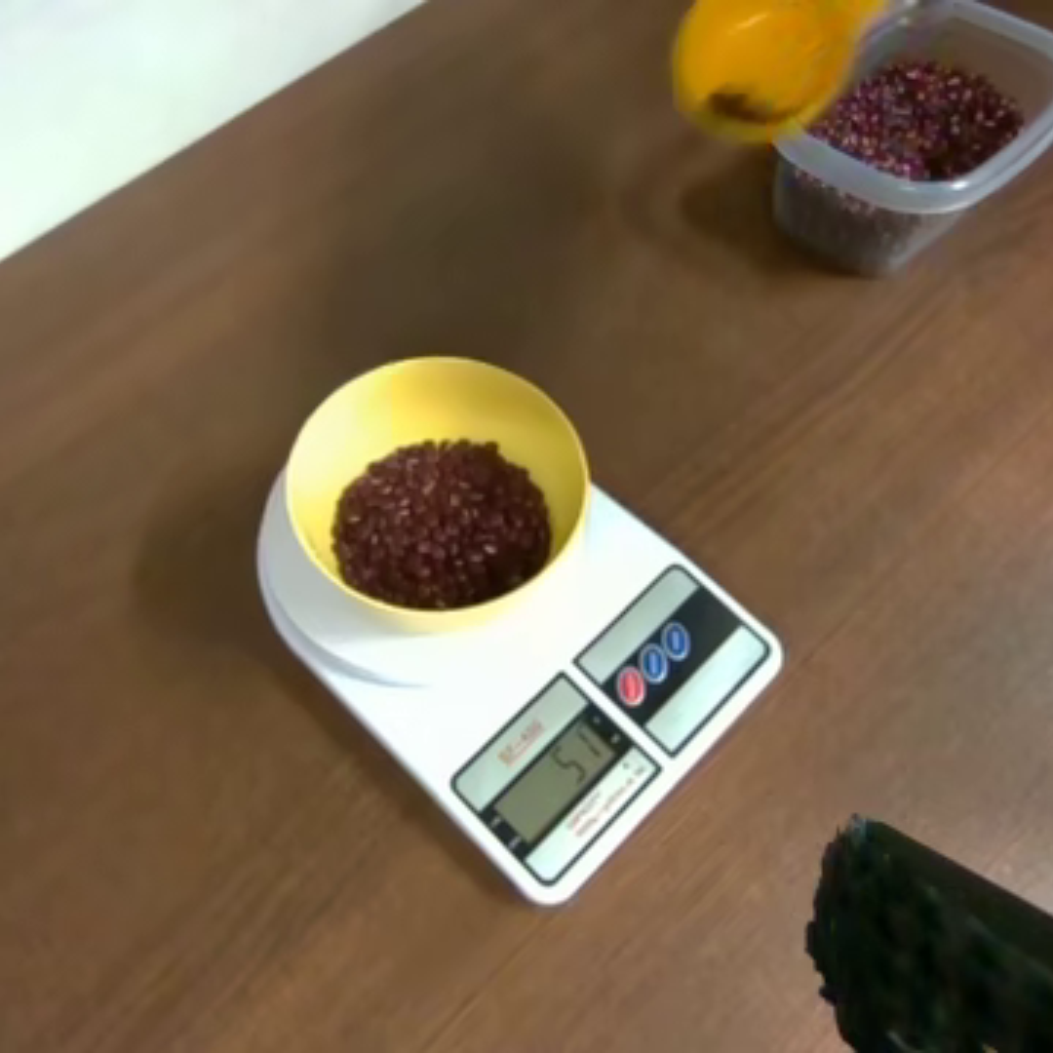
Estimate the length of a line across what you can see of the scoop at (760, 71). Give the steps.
Actual size ≈ 6.8 cm
Opposite edges: (674, 71), (852, 71)
Size in the image = 852 - 674 = 178 px
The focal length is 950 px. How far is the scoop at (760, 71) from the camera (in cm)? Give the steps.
Distance from the camera = focal length * actual size / size in the image = 950 * 6.8 / 178 = 36.3 cm
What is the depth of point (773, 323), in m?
0.514
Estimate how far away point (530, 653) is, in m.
0.401
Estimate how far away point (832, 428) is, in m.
0.477
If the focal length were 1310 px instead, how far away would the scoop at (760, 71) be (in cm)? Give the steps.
Distance from the camera = focal length * actual size / size in the image = 1310 * 6.8 / 178 = 50.0 cm
